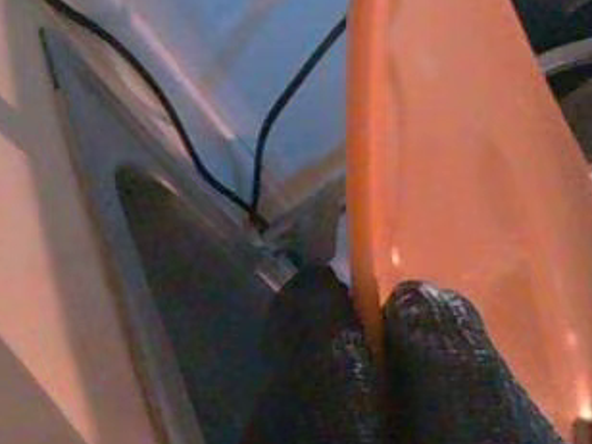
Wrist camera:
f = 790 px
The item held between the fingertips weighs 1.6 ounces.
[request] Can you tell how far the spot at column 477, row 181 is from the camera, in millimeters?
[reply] 186
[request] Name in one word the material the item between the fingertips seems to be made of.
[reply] Plastic
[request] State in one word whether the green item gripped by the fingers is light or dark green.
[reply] Orange
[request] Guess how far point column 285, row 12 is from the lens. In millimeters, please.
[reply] 543
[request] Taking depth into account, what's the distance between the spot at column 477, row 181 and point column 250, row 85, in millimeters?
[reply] 406
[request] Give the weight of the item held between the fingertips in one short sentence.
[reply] The held item weighs 1.6 ounces.
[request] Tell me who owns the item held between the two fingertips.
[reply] Can't tell from the photo.
